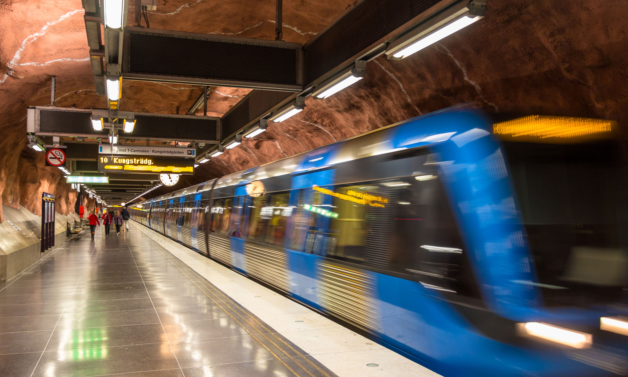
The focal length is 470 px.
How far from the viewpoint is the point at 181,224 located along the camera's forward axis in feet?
71.5

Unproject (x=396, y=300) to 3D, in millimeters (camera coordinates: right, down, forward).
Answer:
(848, 1142, 4811)

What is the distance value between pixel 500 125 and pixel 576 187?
96 cm

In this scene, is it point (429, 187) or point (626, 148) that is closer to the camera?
point (429, 187)

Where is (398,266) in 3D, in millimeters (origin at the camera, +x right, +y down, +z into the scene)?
(864, 797, 4839)

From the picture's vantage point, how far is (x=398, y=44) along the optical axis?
4.59m

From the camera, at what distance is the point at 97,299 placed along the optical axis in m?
8.10

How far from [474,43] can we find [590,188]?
119 inches

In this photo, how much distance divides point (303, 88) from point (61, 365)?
4.29m

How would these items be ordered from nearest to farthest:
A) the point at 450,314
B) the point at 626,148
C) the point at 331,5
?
the point at 450,314 → the point at 626,148 → the point at 331,5

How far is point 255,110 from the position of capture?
9492 mm

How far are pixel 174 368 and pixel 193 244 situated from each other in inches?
567

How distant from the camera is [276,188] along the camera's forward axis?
30.3 feet

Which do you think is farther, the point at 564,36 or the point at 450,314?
the point at 564,36

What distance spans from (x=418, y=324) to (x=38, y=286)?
8.33m

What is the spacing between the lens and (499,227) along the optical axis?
12.1 feet

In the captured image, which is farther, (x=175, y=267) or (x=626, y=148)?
(x=175, y=267)

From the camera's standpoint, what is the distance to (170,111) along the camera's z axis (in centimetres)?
1463

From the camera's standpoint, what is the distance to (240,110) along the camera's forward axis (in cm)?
1055

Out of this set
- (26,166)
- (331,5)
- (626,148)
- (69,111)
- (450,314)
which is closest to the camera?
(450,314)

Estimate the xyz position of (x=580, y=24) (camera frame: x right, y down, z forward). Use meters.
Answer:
(2.89, -1.78, 5.14)

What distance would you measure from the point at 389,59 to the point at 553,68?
296 cm

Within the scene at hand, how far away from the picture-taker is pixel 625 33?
4.84 m
